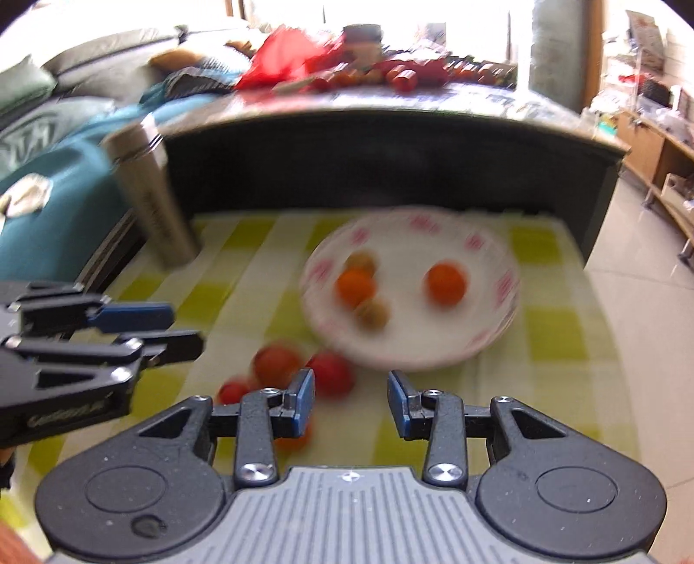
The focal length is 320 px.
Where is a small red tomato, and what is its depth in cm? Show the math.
Location: (333, 376)
Endpoints: (323, 351), (339, 396)
Apparent size = sqrt((339 - 323)^2 + (396 - 351)^2) = 48 px
Physical size: about 3.4 cm
Distance from the camera = focal length * physical size / apparent size = 320 * 3.4 / 48 = 22.7 cm
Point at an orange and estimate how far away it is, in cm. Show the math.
Location: (355, 286)
Endpoints: (338, 297), (370, 276)
Apparent size = sqrt((370 - 338)^2 + (297 - 276)^2) = 38 px
Physical size: about 3.1 cm
Distance from the camera = focal length * physical size / apparent size = 320 * 3.1 / 38 = 26.1 cm
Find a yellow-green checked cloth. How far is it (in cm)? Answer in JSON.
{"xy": [558, 361], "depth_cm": 21.9}
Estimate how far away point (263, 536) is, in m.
0.036
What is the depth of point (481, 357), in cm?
23.6
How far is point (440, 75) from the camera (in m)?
0.404
